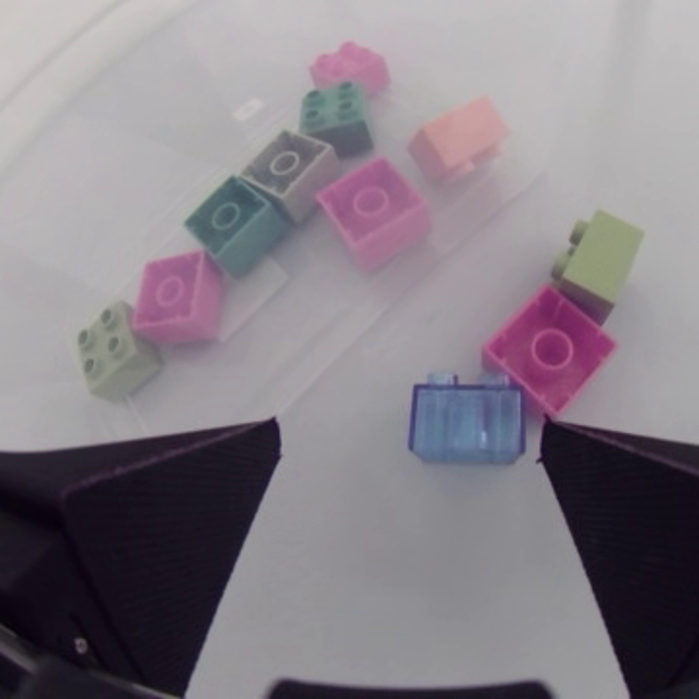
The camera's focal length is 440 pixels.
Query: Need to know how long the translucent blue brick at pixel (466, 422) is before moving on.
(a) 1.1 centimetres
(b) 3.1 centimetres
(c) 1.8 centimetres
Result: b
Query: Would you say the translucent blue brick at pixel (466, 422) is wider than 5 centimetres?
(a) No
(b) Yes
Result: a
Query: What distance separates the olive brick at pixel (600, 255) from the magenta brick at pixel (548, 350)?
(a) 1.7 centimetres
(b) 0.9 centimetres
(c) 3.5 centimetres
(d) 6.9 centimetres
Result: c
